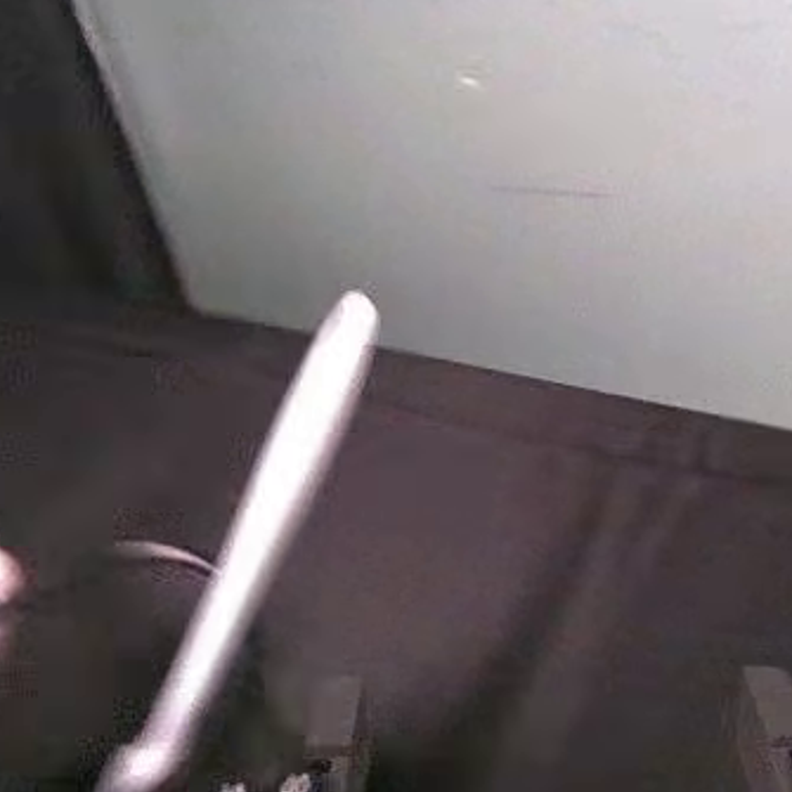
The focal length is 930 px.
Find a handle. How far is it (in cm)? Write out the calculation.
Pixel: (306, 433)
Opposite edges: (224, 547), (276, 571)
Span in pixels = √((276 - 224)² + (571 - 547)²) = 57 px
Physical span ≈ 1.2 cm
Depth = focal length × physical span / span in pixels = 930 × 1.2 / 57 = 19.6 cm
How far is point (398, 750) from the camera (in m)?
0.317
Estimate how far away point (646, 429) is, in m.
0.416
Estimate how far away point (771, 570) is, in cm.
34.6
